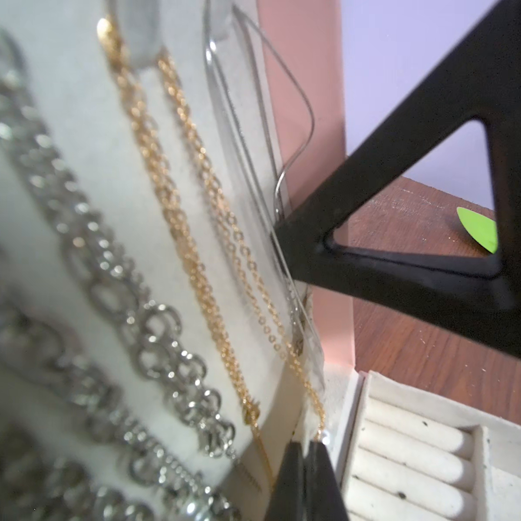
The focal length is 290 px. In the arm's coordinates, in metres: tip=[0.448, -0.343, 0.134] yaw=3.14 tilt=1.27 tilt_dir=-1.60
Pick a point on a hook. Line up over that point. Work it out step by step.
Hook: pixel (211, 19)
Going straight down, the gripper lands at: (287, 513)
Offset right in the picture: about -0.026 m
Offset up in the picture: about 0.047 m
Picture right, in the arm's axes = (cos(yaw), sin(yaw)) = (cos(3.14), sin(3.14)) = (-1.000, 0.002)
Picture up, in the arm's axes = (-sin(yaw), cos(yaw)) = (-0.002, -1.000)
Move = offset right * picture right + offset up * picture up = -0.026 * (-1.000, 0.002) + 0.047 * (-0.002, -1.000) = (0.026, -0.047) m
New position = tip + move = (0.448, -0.343) + (0.026, -0.047) = (0.474, -0.390) m
Length of the move = sqrt(0.026^2 + (-0.047)^2) = 0.054 m
Lined up before moving (within 0.02 m)? 0.054 >= 0.02, so no
